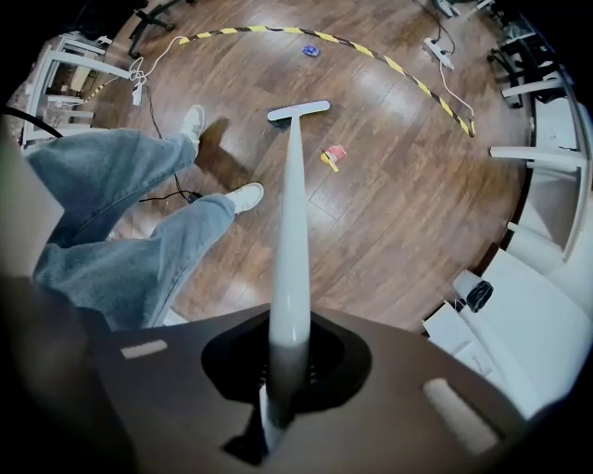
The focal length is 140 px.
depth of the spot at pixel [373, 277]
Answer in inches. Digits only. 28.8
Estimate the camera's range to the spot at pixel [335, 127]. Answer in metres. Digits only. 0.485
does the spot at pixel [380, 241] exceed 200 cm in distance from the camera no
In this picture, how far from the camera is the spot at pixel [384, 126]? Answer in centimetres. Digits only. 45.8
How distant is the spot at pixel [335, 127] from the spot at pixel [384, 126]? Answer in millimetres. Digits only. 223
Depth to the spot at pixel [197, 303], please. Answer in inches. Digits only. 36.8
